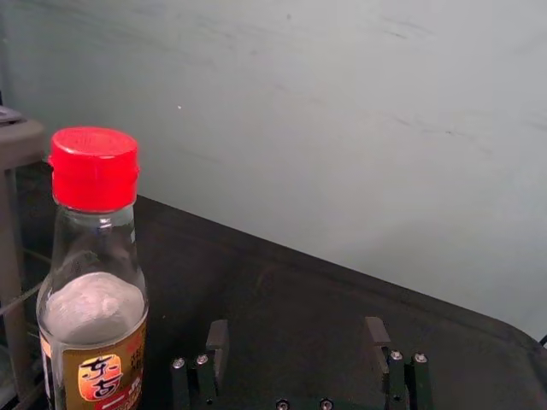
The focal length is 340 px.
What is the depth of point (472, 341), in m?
0.337
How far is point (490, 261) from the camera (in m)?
0.665
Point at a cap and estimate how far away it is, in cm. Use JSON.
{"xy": [94, 160], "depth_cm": 11.8}
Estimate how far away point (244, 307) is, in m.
0.304
